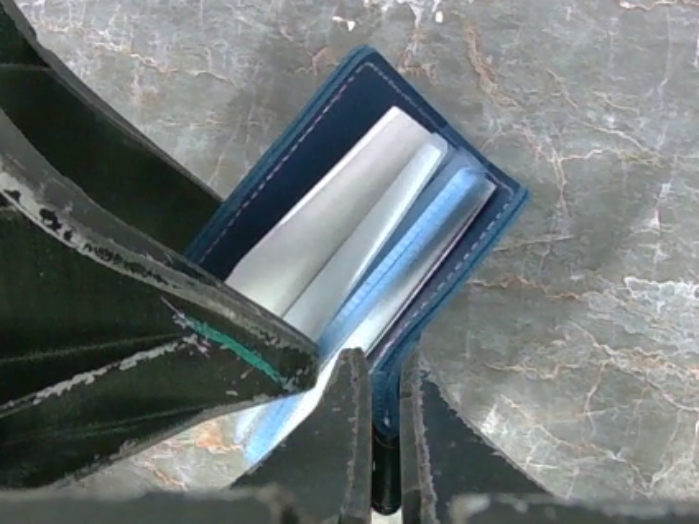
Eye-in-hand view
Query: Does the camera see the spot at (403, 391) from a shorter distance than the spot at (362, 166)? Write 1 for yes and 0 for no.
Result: 1
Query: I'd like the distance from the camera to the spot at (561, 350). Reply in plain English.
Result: The depth is 21.0 cm.
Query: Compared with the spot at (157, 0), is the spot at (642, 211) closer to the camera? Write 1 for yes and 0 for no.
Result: 1
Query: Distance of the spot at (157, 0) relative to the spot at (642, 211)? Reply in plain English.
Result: About 19.5 cm.
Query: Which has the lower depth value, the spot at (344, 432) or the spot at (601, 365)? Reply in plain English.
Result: The spot at (344, 432), by the look of it.
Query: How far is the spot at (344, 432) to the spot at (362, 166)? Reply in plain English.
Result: 8.3 cm
